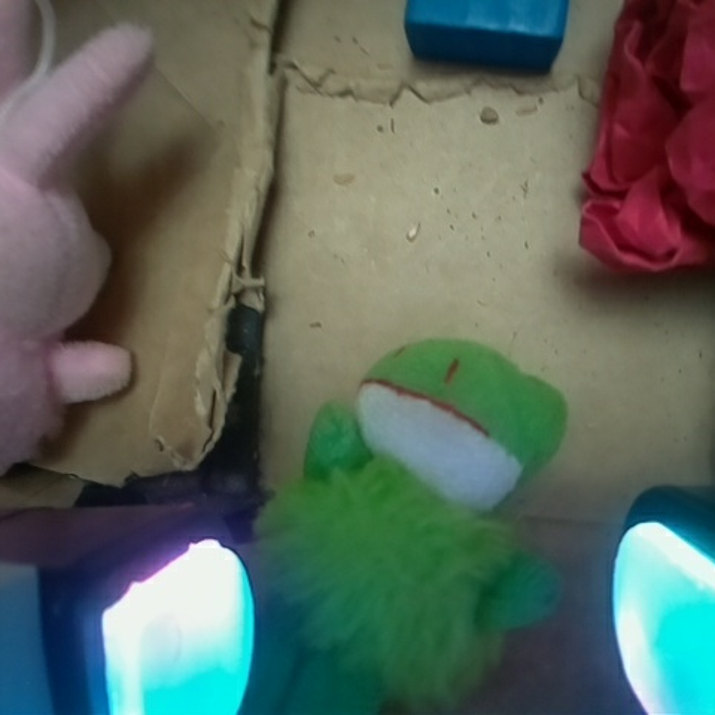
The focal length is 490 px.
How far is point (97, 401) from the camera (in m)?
0.12
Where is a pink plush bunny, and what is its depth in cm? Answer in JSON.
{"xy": [29, 253], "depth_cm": 8.2}
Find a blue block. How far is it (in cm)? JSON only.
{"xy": [498, 33], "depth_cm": 9.0}
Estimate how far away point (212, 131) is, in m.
0.11
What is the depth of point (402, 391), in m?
0.08
